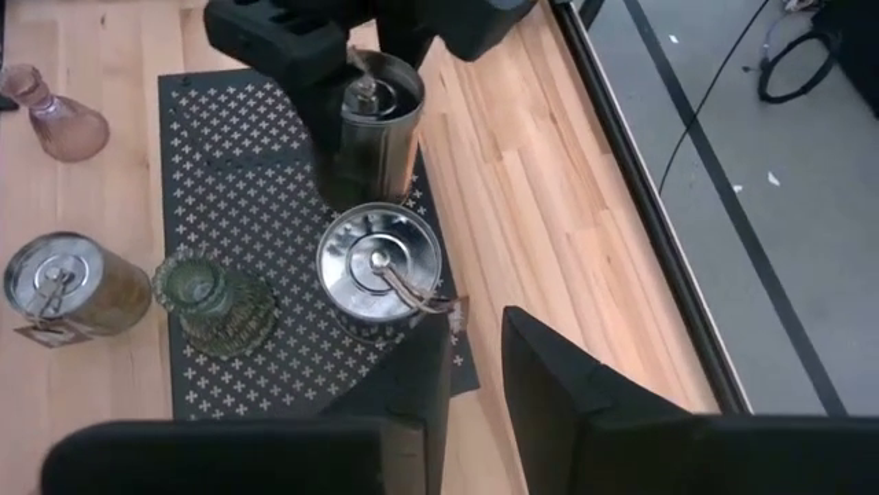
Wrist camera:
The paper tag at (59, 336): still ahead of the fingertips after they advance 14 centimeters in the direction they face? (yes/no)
Yes.
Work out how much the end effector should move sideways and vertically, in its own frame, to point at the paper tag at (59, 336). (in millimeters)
It's 343 millimeters left and 152 millimeters down.
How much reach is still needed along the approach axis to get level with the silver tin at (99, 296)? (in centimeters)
About 24.5 centimeters, forward only.
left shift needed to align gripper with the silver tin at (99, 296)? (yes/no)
Yes.
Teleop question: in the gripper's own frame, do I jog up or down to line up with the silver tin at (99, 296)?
Move the gripper down.
